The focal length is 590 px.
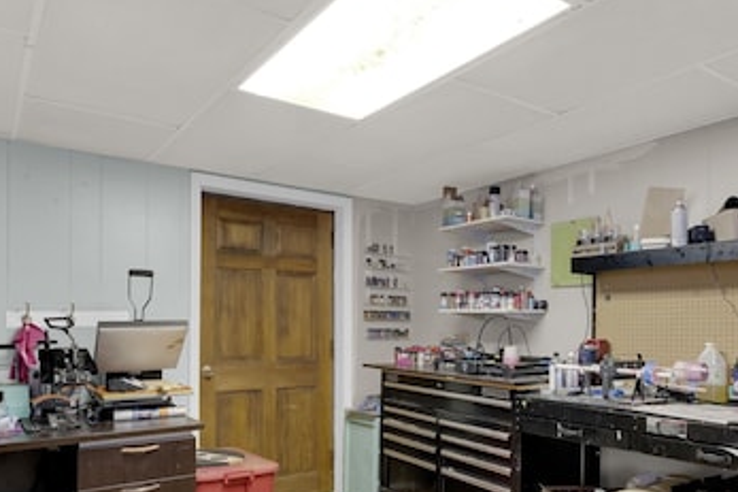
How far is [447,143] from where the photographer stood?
321 cm

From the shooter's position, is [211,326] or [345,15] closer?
[345,15]

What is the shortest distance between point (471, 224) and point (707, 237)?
5.07ft

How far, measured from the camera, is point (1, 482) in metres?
3.03

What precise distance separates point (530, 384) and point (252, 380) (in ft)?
7.00

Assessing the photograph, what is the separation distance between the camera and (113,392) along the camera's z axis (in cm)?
293

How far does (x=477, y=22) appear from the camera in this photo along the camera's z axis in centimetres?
204

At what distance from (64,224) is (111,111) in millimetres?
922

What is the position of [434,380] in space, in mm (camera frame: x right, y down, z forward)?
(400, 803, 3405)

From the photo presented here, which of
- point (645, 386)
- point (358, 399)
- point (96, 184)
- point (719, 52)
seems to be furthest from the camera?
point (358, 399)

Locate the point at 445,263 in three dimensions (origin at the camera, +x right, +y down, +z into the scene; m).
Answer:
(0.58, 0.14, 4.33)

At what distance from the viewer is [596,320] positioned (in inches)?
125

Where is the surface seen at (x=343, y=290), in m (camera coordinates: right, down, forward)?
(-0.17, 0.36, 4.49)

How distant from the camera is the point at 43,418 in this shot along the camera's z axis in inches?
113

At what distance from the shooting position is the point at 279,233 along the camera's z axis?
4447 mm

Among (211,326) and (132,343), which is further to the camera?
(211,326)

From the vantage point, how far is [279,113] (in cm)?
289

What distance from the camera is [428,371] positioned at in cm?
345

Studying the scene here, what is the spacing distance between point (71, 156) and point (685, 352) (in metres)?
3.44

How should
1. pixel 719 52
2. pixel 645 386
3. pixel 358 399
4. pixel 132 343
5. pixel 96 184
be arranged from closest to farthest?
1. pixel 719 52
2. pixel 645 386
3. pixel 132 343
4. pixel 96 184
5. pixel 358 399

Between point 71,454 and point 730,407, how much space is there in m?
2.84

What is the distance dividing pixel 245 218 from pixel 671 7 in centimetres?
312

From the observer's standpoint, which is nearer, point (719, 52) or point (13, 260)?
point (719, 52)
